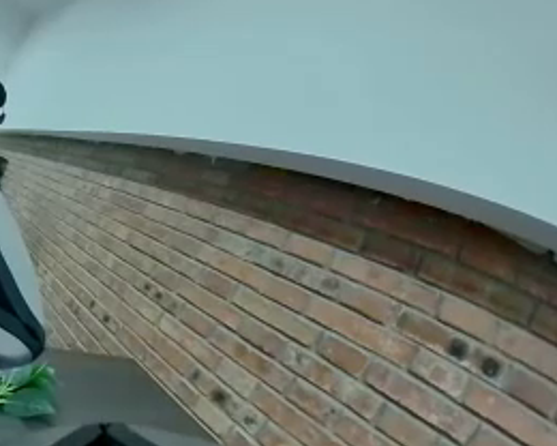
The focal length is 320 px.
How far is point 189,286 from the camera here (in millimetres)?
894

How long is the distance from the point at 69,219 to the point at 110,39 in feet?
3.305

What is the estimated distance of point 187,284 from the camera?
901mm

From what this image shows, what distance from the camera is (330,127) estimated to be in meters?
0.761

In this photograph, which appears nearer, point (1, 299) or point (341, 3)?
point (1, 299)

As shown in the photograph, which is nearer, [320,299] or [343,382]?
[343,382]

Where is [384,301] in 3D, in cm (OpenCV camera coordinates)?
(22.2, 15.2, 71.4)

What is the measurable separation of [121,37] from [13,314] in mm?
1780

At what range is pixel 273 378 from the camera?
2.351 feet

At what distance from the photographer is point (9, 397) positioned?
32.1 cm

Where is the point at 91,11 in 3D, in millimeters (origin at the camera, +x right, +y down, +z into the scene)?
(-1123, -1554, 1873)

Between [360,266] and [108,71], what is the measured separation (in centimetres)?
137.6

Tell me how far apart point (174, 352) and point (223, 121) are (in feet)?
2.133

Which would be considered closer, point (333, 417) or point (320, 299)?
point (333, 417)

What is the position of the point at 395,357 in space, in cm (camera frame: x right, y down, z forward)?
(24.3, 24.8, 66.2)

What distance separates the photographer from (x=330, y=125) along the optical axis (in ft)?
2.505

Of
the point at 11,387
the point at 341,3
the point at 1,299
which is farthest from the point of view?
the point at 341,3

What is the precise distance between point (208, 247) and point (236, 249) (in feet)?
0.299

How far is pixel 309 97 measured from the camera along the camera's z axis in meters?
0.815

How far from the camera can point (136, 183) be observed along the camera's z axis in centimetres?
116.8

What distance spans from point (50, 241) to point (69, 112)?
27.33 inches

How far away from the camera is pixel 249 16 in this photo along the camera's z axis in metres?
1.030

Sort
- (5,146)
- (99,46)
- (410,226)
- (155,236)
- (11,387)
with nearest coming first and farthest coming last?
(11,387) < (410,226) < (155,236) < (99,46) < (5,146)
